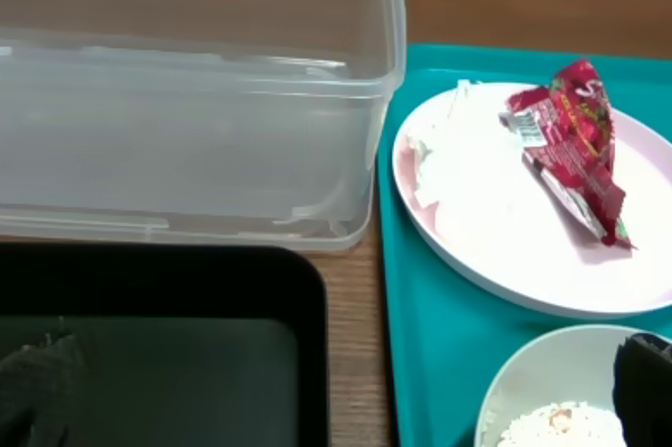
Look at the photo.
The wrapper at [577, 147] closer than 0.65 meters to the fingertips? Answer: yes
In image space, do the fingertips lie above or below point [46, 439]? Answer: above
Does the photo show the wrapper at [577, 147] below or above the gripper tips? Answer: above
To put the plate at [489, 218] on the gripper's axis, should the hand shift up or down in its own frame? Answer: down
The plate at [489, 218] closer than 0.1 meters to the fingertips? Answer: no
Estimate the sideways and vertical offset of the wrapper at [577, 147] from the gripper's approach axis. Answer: right by 0.138 meters / down by 0.073 meters
